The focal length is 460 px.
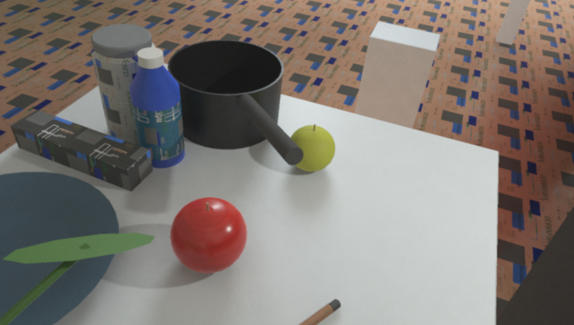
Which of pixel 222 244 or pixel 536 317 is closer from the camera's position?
pixel 222 244

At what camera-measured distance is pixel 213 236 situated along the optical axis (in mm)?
459

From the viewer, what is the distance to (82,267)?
48.6cm

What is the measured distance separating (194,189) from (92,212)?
0.128 metres

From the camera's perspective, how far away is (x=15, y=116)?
2064 millimetres

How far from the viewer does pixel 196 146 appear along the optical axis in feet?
2.209

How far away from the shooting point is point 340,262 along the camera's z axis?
0.529 meters

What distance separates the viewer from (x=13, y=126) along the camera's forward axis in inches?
24.23

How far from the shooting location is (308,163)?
616mm

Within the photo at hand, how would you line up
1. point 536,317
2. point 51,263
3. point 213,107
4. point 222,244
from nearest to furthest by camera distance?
point 222,244
point 51,263
point 213,107
point 536,317

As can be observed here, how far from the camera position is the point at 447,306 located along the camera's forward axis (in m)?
0.495

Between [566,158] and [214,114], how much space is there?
6.749 ft

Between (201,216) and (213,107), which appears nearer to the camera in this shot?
(201,216)

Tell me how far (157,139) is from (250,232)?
17.7 cm

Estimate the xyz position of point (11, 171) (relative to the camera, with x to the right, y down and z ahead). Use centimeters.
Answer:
(-36.5, 1.2, 60.4)

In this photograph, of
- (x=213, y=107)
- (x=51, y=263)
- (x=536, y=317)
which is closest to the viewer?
(x=51, y=263)

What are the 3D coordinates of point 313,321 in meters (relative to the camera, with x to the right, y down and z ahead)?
(0.027, 0.160, 0.458)

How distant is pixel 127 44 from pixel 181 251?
281mm

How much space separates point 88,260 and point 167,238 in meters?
0.088

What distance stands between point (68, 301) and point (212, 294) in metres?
0.140

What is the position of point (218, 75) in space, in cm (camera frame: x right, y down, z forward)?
(-11.6, -14.8, 77.3)

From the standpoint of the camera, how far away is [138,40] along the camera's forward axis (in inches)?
23.09
